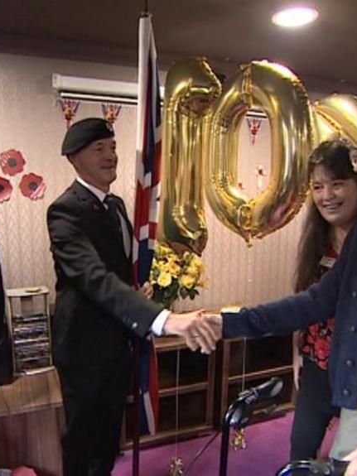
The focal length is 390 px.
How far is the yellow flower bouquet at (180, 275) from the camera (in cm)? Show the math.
Edge pixels: (165, 242), (165, 308)
Real size ≈ 30.4 cm
Size in pixels = 308 − 242 = 66 px
Depth = focal length × real size / size in pixels = 390 × 30.4 / 66 = 179.6 cm
